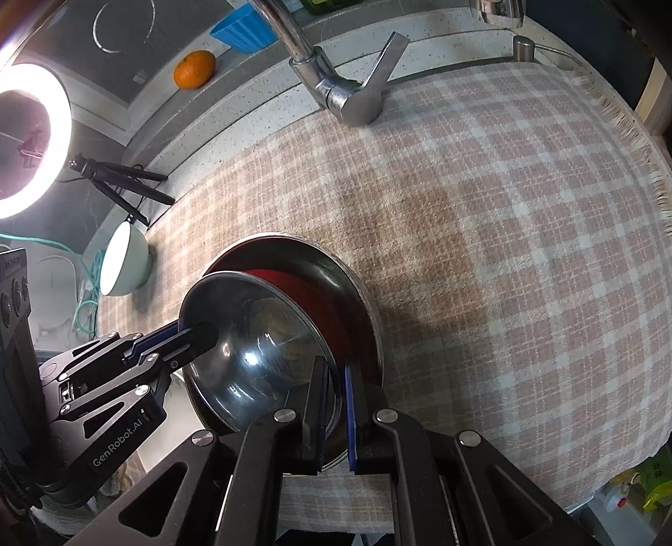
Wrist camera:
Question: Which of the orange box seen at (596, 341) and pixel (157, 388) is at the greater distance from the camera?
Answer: I can't answer that: there isn't an orange box in the photo.

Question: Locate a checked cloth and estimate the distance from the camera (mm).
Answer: (507, 237), 165 mm

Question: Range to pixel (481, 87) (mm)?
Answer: I'd say 193 mm.

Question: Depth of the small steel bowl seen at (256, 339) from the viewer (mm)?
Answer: It's 162 mm away.

